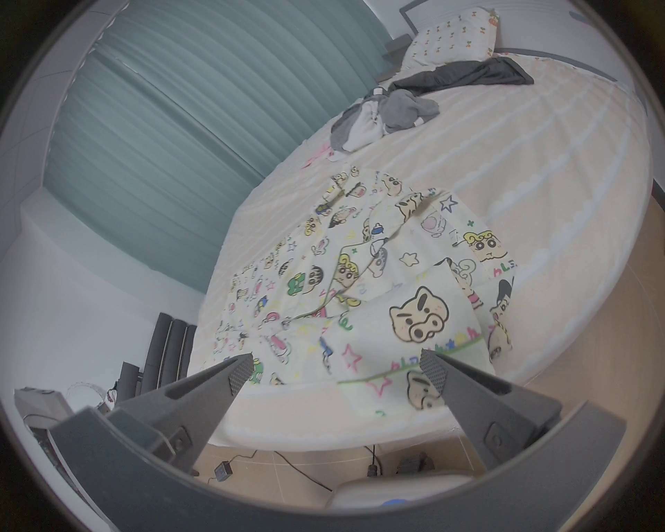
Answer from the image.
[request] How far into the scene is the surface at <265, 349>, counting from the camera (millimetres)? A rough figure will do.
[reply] 269 millimetres
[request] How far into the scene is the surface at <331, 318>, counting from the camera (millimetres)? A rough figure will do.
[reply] 210 millimetres
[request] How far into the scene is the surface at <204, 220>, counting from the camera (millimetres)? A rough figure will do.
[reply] 1497 millimetres
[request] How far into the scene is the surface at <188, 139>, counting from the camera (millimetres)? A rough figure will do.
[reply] 994 millimetres
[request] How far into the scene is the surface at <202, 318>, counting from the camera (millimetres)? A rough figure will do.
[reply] 639 millimetres
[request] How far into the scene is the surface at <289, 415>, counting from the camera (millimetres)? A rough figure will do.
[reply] 198 millimetres
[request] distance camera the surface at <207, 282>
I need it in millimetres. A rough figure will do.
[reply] 1976 millimetres
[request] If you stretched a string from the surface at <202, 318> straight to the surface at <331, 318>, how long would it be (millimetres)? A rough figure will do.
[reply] 712 millimetres
